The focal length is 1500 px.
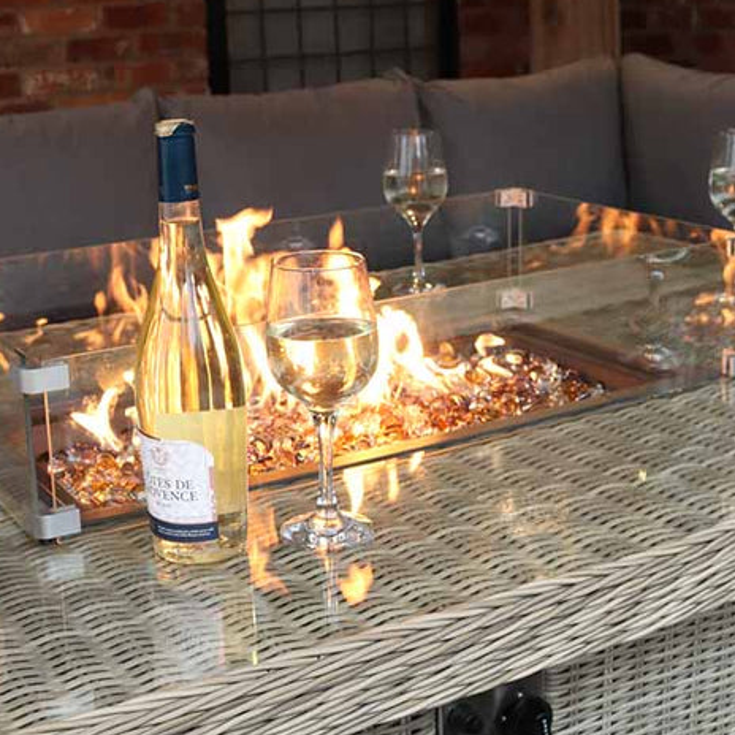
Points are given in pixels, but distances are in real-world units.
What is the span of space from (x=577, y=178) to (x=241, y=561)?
2217mm

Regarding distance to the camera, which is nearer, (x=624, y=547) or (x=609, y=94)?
(x=624, y=547)

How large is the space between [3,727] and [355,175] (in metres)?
2.12

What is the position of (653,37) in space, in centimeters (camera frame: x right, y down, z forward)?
(96, -111, 507)

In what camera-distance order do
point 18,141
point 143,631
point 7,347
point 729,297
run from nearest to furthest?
1. point 143,631
2. point 7,347
3. point 729,297
4. point 18,141

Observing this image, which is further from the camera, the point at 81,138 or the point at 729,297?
the point at 81,138

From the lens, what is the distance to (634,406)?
5.06 ft

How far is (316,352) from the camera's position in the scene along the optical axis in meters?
1.11

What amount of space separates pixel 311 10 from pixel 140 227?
7.06ft

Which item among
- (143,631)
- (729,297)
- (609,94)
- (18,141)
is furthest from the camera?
(609,94)

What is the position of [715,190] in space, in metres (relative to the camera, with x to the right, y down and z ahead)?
(0.44, -0.22, 1.91)

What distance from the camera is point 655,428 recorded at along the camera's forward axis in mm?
1469

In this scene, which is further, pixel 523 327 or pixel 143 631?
pixel 523 327

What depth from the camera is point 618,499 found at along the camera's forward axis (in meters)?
1.29

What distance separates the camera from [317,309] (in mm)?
1131

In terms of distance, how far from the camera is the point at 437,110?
3.11m

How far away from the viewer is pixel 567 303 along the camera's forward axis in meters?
1.70

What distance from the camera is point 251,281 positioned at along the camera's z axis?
1704mm

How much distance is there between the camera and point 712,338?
1614 millimetres

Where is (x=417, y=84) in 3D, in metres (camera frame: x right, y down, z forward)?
(0.10, -0.59, 3.15)

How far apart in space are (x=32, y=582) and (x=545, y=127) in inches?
88.8

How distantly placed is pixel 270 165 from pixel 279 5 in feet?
6.32

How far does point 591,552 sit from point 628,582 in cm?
4
